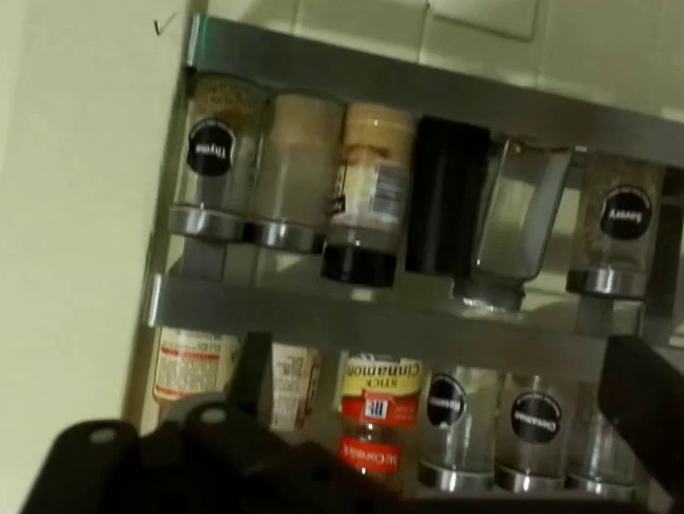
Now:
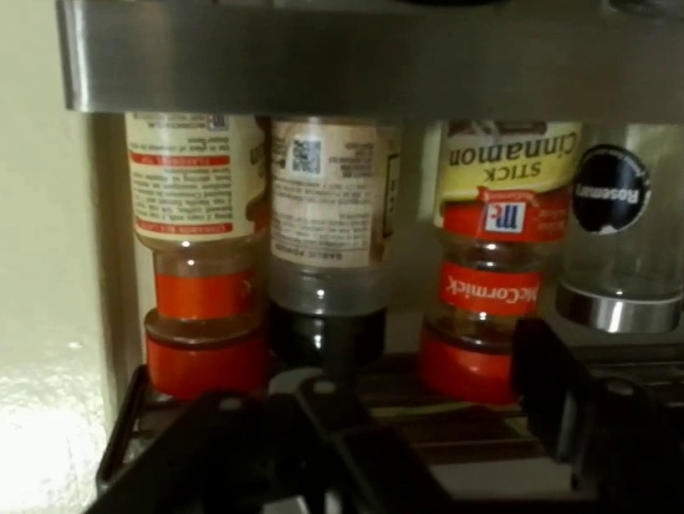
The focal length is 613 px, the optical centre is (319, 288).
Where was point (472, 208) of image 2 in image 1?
[358, 402]
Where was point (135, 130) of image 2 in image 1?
[167, 335]
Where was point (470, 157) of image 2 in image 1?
[358, 372]
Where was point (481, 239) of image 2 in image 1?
[362, 420]
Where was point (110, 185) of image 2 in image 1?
[140, 364]
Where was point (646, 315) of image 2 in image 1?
[471, 483]
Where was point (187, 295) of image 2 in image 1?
hidden
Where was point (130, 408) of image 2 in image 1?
hidden
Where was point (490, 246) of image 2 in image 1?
[369, 426]
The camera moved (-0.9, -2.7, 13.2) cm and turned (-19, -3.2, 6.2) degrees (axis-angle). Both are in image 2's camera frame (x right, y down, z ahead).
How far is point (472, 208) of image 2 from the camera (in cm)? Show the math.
In image 1: (358, 402)
Lens distortion: small
Without the rotation = (358, 402) rotated by (19, 3.2, -6.2) degrees = (394, 190)
Shift in x = 394 − 472 = -78 px
Pixels from centre = 394 − 319 = 75 px
Depth = (focal length × move right − pixels from centre × move ahead) / shift = (613 × (-0.9) − 75 × 13.2) / (-78) = (-551.7 − 990) / (-78) = -1541.7 / (-78) = 19.8 cm
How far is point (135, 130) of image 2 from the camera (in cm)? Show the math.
In image 1: (167, 335)
Lens distortion: small
Without the rotation = (167, 335) rotated by (19, 3.2, -6.2) degrees = (195, 144)
Shift in x = 195 − 135 = 60 px
Pixels from centre = 195 − 319 = -124 px
Depth = (focal length × move right − pixels from centre × move ahead) / shift = (613 × (-0.9) − (-124) × 13.2) / 60 = (-551.7 − (-1636.8)) / 60 = 1085.1 / 60 = 18.1 cm
